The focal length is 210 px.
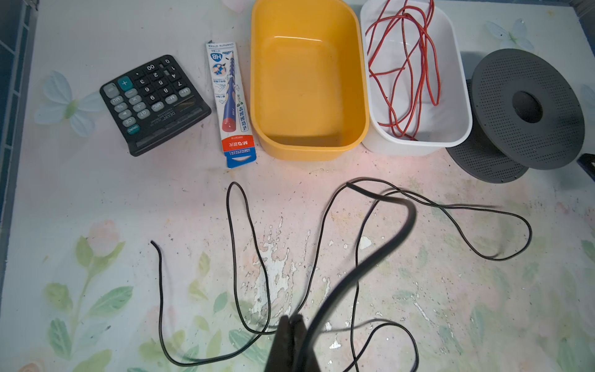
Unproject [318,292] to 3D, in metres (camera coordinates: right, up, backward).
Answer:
(0.043, -0.121, -0.303)

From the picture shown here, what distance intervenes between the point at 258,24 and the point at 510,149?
42.0 centimetres

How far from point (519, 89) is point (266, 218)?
449 millimetres

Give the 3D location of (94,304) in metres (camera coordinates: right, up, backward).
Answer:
(-0.252, -0.121, -0.268)

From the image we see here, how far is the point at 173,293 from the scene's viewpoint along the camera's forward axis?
282 millimetres

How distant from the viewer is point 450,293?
0.326 m

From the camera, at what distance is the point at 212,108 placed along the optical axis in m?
0.338

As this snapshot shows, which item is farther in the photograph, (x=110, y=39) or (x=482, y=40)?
(x=482, y=40)

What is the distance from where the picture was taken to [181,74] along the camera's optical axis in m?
0.324

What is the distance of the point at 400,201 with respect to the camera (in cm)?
34.4

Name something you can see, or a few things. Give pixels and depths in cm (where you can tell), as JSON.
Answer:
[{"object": "calculator", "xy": [155, 103], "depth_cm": 30.4}, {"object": "black cable", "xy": [231, 208]}, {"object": "pencil box", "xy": [230, 103], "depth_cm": 32.7}]

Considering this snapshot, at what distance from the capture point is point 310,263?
310 mm

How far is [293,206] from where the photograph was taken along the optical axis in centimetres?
32.3

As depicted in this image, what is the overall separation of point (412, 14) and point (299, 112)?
0.250m

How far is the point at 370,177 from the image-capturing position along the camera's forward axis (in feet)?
1.141

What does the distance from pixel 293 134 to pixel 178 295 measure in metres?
0.277

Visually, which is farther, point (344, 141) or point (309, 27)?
point (309, 27)

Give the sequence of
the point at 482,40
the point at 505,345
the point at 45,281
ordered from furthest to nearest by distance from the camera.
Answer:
1. the point at 482,40
2. the point at 505,345
3. the point at 45,281
